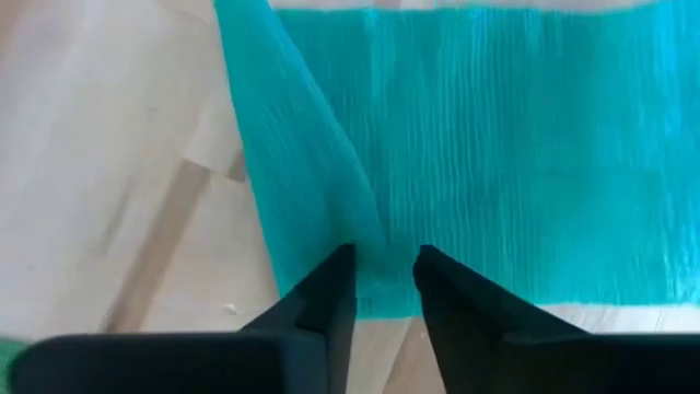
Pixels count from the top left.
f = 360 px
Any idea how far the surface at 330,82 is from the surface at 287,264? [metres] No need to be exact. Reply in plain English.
It's about 0.06 m.
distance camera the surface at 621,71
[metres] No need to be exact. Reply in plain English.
The camera is 0.12 m from the surface at 621,71.
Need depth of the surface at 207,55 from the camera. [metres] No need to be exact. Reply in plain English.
That's 0.11 m.
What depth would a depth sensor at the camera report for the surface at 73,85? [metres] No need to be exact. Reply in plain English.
Depth: 0.11 m.
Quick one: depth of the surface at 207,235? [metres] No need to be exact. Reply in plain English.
It's about 0.11 m away.
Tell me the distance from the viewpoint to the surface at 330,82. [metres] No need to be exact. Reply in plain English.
The surface at 330,82 sits about 0.11 m away.
